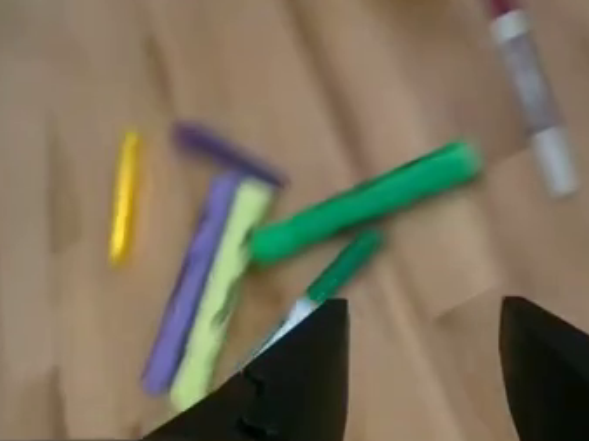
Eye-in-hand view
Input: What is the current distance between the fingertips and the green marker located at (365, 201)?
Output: 16.1 cm
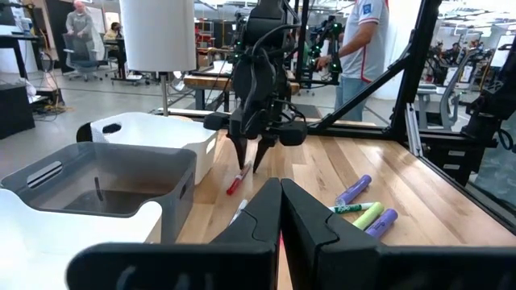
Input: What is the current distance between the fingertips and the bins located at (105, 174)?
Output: 41.6 cm
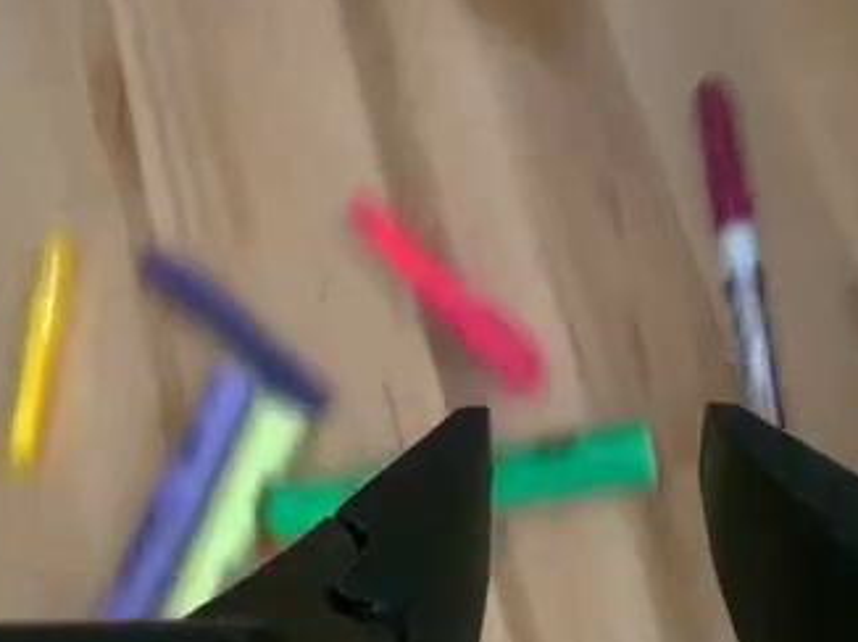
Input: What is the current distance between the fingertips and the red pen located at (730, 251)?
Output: 15.4 cm
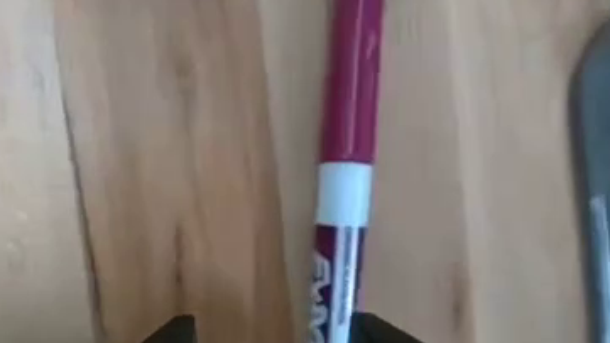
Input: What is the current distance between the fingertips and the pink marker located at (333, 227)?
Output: 2.6 cm
